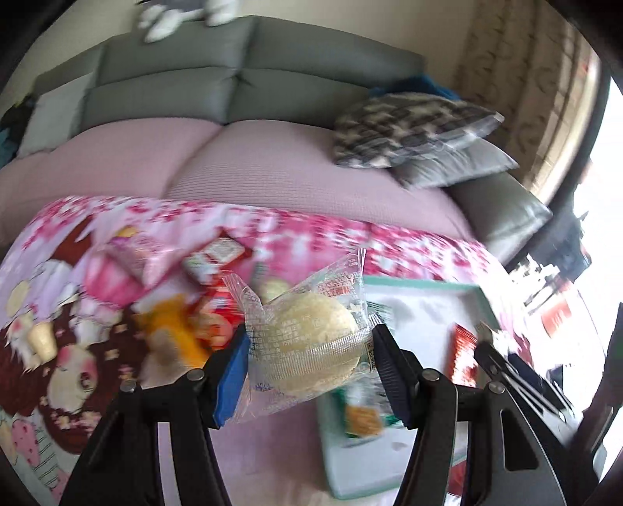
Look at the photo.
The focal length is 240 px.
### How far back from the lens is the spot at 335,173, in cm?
I'd say 48 cm.

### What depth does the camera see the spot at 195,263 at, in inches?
Depth: 10 in.

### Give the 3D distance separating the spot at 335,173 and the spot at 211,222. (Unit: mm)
They're about 288 mm apart.

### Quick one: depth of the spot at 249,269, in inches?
About 11 in.

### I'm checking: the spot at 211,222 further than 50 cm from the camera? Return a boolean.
False

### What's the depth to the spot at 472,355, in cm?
25 cm from the camera.

